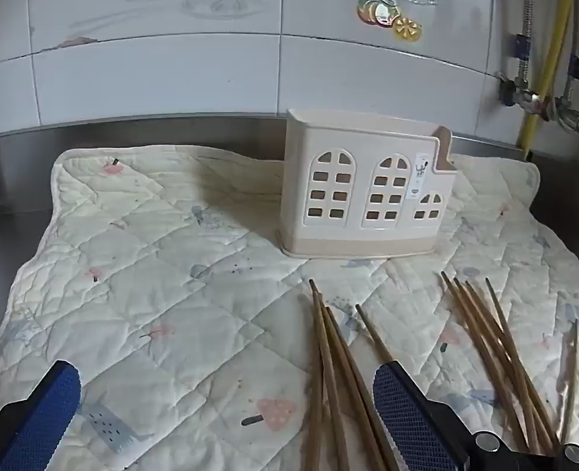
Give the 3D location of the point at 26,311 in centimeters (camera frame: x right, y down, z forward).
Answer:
(-23.7, 6.8, 26.3)

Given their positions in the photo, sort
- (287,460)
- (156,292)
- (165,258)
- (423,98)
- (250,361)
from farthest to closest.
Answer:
(423,98) → (165,258) → (156,292) → (250,361) → (287,460)

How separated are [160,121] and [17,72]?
0.746ft

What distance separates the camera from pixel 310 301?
327 mm

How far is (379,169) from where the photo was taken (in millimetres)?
345

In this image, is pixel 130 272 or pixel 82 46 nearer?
pixel 130 272

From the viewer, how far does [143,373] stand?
236 mm

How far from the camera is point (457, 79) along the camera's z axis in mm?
485

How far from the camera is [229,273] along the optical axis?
1.135 ft

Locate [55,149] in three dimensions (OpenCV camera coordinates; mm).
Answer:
(-311, -124, 409)

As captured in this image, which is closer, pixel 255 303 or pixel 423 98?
pixel 255 303

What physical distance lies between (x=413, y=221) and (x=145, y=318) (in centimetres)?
29.5

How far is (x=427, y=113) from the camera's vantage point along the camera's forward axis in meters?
0.509

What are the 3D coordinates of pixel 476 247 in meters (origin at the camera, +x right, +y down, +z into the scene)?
(0.255, 0.012, 0.449)

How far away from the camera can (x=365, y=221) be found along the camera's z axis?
1.233ft

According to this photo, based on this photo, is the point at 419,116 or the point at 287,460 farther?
the point at 419,116

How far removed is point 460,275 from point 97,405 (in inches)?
15.27

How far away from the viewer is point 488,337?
0.305 m

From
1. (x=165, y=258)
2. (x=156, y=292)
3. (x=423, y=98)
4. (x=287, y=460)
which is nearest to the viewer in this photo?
(x=287, y=460)

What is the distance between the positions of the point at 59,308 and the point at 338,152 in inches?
11.51

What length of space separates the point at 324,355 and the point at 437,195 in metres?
0.226

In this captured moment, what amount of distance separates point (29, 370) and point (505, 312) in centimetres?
45.6

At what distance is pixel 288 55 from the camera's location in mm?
435
